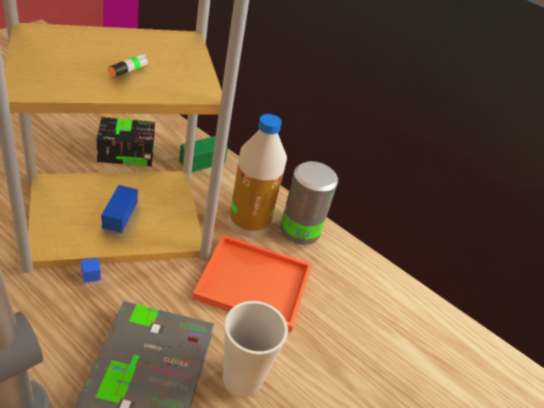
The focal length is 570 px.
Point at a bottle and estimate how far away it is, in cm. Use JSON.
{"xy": [257, 180], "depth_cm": 81.5}
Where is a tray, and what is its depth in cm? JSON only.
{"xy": [252, 278], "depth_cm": 82.7}
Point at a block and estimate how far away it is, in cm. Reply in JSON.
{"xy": [91, 270], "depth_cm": 76.1}
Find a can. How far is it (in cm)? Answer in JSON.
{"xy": [308, 202], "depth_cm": 83.5}
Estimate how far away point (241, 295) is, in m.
0.800
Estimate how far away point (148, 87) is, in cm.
67.0
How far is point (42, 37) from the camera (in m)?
0.710
